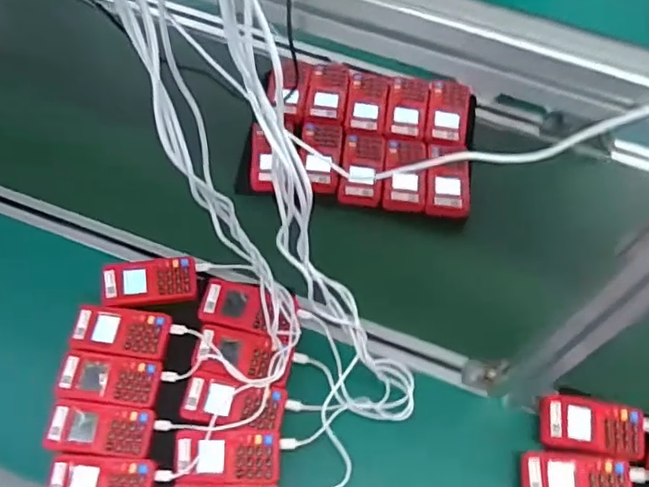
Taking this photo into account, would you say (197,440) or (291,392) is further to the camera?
(291,392)

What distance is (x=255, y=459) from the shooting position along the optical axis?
2.138 feet

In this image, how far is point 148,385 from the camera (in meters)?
0.704

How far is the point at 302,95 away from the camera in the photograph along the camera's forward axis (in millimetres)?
930

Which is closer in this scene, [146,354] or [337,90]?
[146,354]

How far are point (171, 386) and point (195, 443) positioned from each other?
89 millimetres

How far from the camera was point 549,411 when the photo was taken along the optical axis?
0.694 meters

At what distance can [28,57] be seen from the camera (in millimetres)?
914

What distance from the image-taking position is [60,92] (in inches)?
36.84

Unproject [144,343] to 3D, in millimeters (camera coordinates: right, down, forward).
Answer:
(-230, 129, 722)

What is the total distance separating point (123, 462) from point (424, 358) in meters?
0.405

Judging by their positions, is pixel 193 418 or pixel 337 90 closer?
pixel 193 418

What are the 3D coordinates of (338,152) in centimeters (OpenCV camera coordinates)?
(1.9, -13.0, 88.3)

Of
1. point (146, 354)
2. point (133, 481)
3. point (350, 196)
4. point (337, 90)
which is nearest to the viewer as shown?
point (133, 481)

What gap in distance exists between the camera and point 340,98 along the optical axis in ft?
3.078

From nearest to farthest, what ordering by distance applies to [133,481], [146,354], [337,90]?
[133,481] < [146,354] < [337,90]

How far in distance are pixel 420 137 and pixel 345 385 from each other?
40.8 cm

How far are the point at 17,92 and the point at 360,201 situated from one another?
1.777 feet

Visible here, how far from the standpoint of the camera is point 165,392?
70.6 centimetres

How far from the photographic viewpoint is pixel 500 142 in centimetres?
96.4

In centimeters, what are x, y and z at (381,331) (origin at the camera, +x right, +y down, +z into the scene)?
(7.7, 12.5, 79.3)

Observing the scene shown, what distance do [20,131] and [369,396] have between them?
0.668m

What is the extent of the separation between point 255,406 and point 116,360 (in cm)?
18.5
